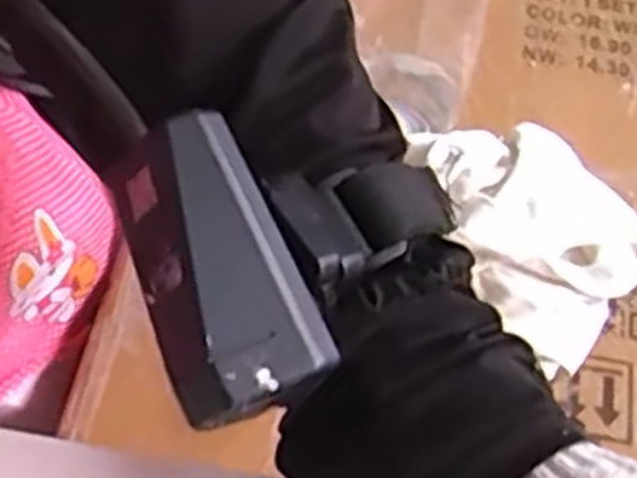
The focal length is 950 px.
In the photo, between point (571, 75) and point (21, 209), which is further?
point (571, 75)

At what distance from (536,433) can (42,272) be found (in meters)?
0.227

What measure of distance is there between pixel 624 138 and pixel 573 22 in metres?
0.077

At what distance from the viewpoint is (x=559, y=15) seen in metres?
0.502

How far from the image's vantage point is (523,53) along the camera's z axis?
0.493 metres

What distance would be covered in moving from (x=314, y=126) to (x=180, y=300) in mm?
61

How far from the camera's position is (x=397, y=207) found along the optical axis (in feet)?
0.820

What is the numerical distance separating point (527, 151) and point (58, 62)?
0.213 meters

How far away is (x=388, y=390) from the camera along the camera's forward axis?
9.27 inches

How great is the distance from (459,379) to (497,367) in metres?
0.011

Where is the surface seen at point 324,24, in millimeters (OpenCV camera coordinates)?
(2, -59, 263)

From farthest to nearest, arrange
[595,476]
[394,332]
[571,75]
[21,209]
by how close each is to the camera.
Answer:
1. [571,75]
2. [21,209]
3. [394,332]
4. [595,476]

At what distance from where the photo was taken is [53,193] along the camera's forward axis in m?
0.391

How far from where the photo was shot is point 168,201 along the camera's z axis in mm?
219

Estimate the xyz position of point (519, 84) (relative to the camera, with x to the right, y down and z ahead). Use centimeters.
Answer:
(10.4, -8.0, 48.7)

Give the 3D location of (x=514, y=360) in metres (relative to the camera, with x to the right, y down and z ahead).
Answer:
(0.051, 0.032, 0.246)

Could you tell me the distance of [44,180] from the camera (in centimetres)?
38.6

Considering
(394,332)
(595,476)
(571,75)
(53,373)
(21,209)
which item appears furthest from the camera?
(571,75)

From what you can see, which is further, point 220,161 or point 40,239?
point 40,239

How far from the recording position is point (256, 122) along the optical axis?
9.45 inches

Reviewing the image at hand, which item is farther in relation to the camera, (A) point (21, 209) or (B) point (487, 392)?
(A) point (21, 209)

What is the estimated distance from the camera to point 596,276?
16.08 inches
